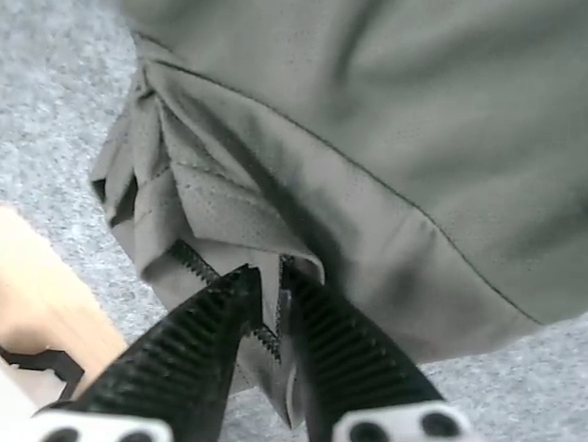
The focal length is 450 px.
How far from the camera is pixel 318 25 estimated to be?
11.4 cm

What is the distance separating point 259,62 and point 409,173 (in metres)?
0.05

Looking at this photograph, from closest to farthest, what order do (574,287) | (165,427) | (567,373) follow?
1. (165,427)
2. (574,287)
3. (567,373)

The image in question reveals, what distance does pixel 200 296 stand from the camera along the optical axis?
11.4 cm

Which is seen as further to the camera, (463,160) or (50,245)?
(50,245)

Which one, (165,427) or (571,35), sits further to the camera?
(571,35)

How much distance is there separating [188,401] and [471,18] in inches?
4.22

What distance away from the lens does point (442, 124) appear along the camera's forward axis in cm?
12.3

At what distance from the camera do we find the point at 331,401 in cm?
8.6

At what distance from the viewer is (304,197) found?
0.13m

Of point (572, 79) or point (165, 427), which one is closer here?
point (165, 427)

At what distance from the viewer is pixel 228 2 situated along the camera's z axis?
115mm

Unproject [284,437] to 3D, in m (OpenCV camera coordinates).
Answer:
(-0.004, 0.094, 0.198)

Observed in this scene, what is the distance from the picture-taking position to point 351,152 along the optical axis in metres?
0.13

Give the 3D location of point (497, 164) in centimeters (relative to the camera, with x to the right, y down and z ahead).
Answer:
(5.7, -1.6, 12.8)

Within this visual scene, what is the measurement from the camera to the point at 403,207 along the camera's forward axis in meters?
0.14

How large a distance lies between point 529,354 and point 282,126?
12.0cm

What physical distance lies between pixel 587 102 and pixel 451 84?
3.5 centimetres

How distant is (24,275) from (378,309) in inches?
5.10

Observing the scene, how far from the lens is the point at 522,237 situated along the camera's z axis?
13.5 cm

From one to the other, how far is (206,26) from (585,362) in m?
0.17

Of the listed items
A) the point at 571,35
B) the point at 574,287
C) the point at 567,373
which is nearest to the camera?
the point at 571,35

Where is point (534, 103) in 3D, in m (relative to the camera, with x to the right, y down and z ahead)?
(0.063, -0.031, 0.119)
